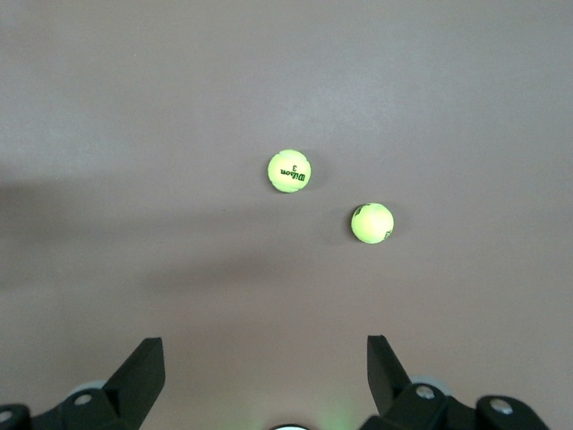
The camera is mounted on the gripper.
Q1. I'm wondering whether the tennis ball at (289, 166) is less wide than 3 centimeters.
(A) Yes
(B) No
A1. (B)

